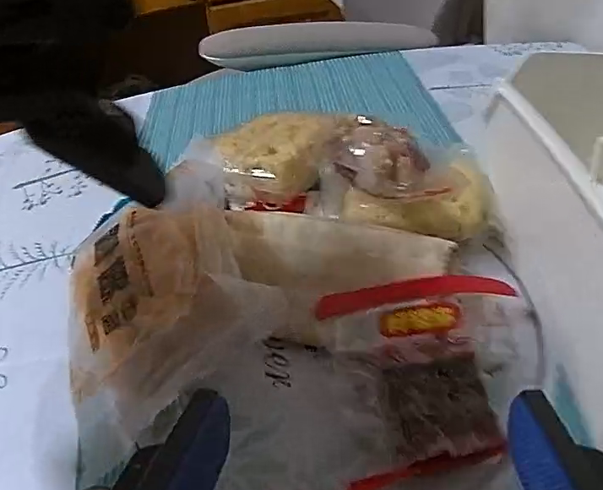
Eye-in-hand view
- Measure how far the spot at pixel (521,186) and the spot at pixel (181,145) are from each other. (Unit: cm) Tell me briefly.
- roughly 24.8 cm
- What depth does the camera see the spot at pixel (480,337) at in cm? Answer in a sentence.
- The camera is 18.5 cm from the spot at pixel (480,337).
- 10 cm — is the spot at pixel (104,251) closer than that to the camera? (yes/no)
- No
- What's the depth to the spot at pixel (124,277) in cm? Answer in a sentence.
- I'd estimate 19.2 cm.
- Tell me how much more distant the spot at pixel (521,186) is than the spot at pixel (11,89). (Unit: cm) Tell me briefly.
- Looks like 11.4 cm.
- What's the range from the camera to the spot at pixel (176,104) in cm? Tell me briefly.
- About 41.7 cm from the camera.
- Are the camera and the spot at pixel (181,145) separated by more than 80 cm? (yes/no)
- No
